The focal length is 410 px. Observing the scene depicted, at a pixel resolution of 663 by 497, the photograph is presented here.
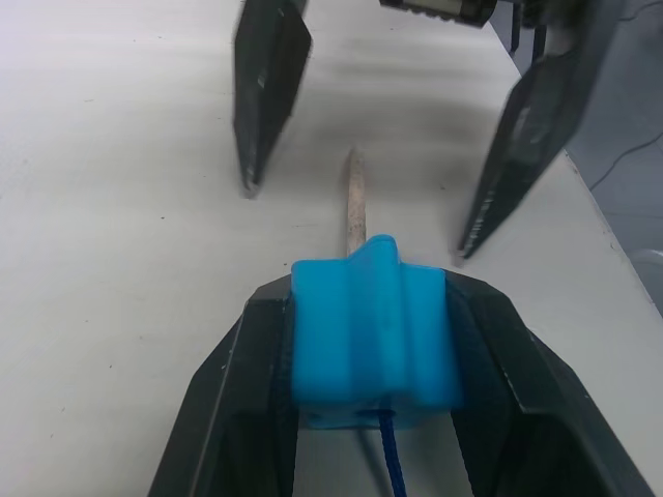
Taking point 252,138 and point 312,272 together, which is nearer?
point 312,272

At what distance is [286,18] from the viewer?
11.4 cm

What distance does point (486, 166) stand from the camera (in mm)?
109

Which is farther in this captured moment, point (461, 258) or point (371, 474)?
point (461, 258)

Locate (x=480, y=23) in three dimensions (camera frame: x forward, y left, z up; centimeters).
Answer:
(12.1, -4.5, 6.5)

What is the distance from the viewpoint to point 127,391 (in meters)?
0.090

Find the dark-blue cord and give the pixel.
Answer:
(388, 456)

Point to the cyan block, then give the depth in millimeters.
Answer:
(373,347), 72 millimeters

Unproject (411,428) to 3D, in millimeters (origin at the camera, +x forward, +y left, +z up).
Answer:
(89, -18, -41)

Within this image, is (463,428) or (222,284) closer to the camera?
(463,428)

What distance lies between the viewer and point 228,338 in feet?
0.241

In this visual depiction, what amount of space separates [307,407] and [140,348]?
0.047 m

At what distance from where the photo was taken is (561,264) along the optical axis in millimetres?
117

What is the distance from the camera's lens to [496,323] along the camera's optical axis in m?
0.069

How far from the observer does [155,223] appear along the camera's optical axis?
11.8 centimetres

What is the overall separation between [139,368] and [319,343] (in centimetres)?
4.6

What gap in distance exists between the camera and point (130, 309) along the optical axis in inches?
4.03

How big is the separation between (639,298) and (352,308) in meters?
0.090

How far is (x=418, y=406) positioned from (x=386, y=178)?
0.254 feet
